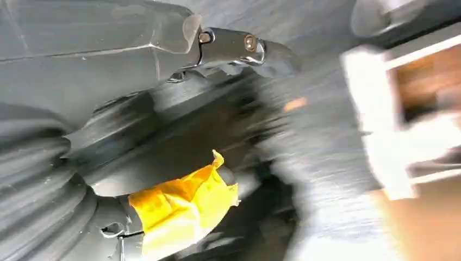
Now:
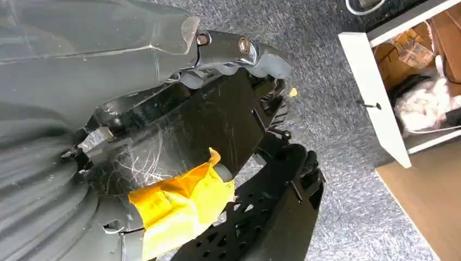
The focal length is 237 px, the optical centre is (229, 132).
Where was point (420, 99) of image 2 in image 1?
out of view
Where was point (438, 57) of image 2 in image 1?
out of view
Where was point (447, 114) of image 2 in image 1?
out of view
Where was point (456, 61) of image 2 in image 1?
out of view
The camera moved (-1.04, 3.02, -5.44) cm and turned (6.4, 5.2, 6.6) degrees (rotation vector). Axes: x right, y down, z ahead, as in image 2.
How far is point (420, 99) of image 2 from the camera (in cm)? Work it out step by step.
Same point in image 1: out of view, so can't triangulate
Depth ≈ 57.2 cm
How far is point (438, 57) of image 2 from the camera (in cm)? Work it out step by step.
Same point in image 1: out of view, so can't triangulate
Depth ≈ 56.9 cm
